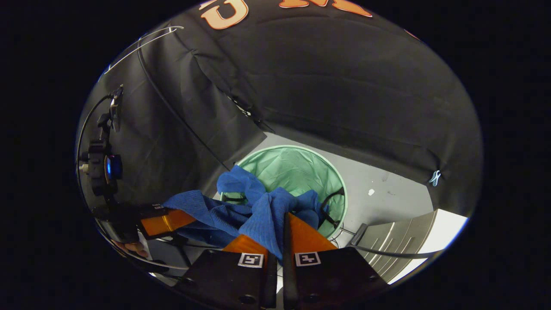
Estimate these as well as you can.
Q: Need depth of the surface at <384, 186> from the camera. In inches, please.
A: 25.0 inches.
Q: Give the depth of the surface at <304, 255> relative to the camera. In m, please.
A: Looks like 0.067 metres.
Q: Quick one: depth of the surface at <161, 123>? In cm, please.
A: The depth is 58.9 centimetres.
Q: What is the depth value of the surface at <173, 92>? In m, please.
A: Somewhere near 0.572 metres.
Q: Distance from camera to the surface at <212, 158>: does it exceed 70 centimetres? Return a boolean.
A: true
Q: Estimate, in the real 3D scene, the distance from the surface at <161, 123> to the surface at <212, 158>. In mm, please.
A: I'd say 460 millimetres.
